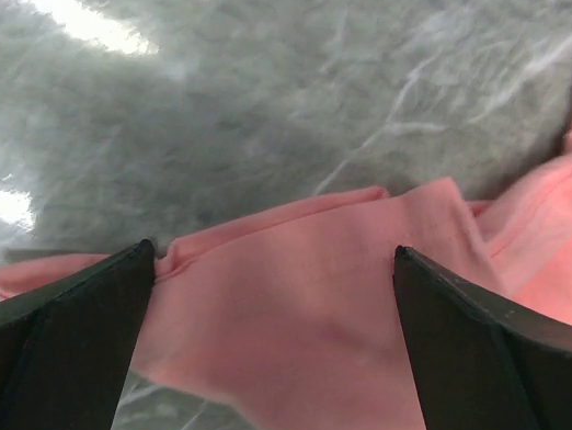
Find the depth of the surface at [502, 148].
Approximately 19.2 cm.
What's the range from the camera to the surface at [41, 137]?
Approximately 13.3 cm.
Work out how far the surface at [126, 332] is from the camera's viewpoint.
Approximately 12.8 cm.
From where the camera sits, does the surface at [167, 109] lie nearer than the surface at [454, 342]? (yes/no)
No.
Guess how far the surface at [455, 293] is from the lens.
Approximately 9.9 cm.
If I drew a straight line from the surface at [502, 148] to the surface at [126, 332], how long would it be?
Approximately 17.2 cm.
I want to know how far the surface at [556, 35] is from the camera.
Approximately 18.6 cm.
